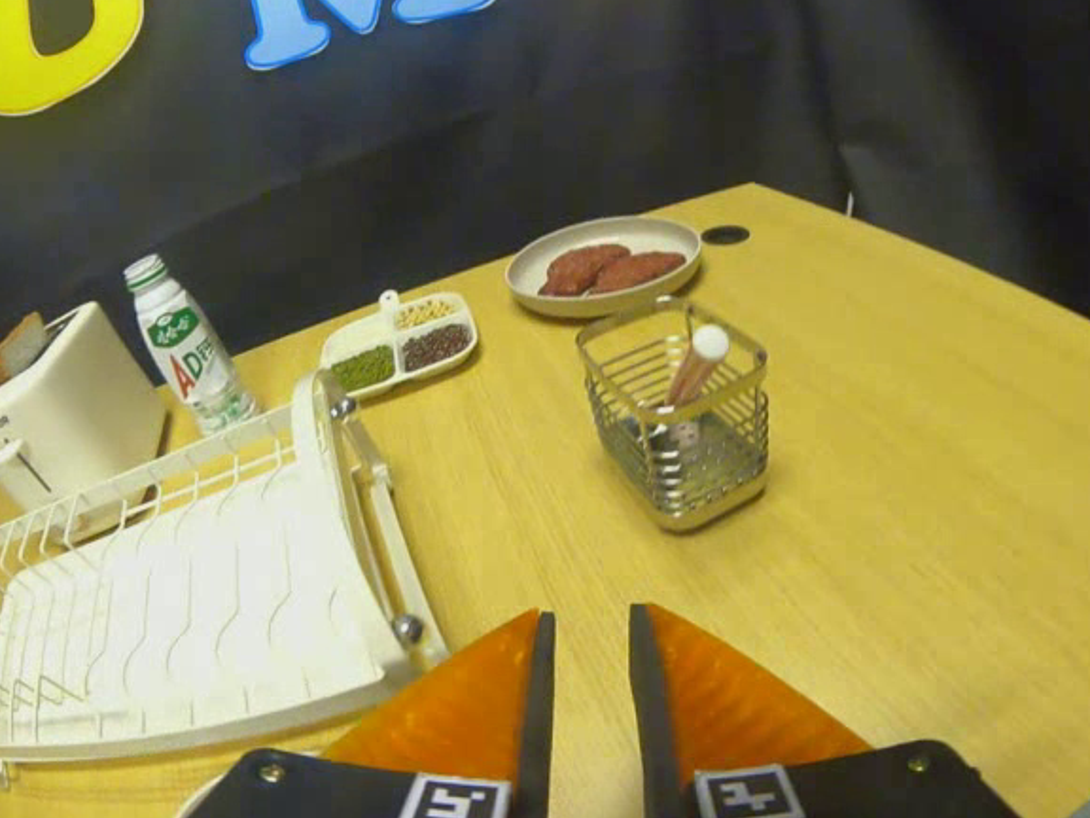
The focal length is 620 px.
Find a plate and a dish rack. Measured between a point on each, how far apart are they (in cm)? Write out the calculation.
Plate: pixel (644, 231), depth ≈ 62.5 cm
Dish rack: pixel (173, 616), depth ≈ 29.9 cm
Offset across the image ≈ 47.0 cm
Depth offset = 62.5 − 29.9 = 32.6 cm
Straight-line distance = √(offset across the image² + depth offset²) = √(47.0² + 32.6²) = 57.2 cm
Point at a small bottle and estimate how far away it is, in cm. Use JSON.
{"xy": [190, 355], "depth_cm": 41.7}
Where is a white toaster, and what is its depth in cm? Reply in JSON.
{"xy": [65, 411], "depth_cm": 33.5}
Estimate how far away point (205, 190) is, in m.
0.623
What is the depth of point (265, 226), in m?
0.674
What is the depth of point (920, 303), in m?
0.428
